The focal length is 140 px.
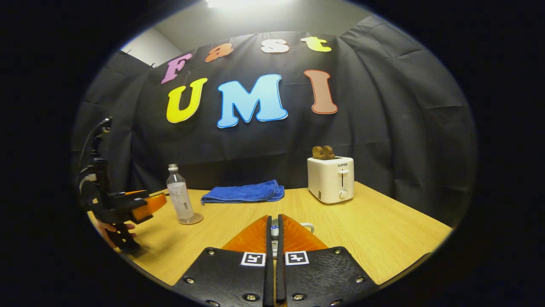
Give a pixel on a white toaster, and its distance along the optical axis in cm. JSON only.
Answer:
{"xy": [331, 179], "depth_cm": 39.7}

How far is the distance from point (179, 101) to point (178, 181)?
653 millimetres

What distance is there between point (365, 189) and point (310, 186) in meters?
0.252

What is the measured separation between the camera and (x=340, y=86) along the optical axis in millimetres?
616

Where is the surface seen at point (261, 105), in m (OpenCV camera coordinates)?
(-0.059, -0.288, 0.629)

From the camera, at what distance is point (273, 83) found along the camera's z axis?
62.6 cm

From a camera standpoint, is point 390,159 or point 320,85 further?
point 320,85

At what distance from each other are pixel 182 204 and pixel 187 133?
0.506m

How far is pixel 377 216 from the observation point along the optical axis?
0.251 meters

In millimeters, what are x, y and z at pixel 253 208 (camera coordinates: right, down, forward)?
(-71, 209, 449)

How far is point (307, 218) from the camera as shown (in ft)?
1.140

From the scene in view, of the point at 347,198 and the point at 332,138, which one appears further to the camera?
the point at 332,138

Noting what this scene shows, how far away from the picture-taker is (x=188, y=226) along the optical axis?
0.296m

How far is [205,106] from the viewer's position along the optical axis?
635 mm

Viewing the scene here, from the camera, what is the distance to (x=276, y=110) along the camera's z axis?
24.71 inches

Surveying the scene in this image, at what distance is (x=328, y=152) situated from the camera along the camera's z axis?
1.570ft

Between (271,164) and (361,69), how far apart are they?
0.866m

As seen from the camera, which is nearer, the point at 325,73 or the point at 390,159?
the point at 390,159

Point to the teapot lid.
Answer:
(274, 232)
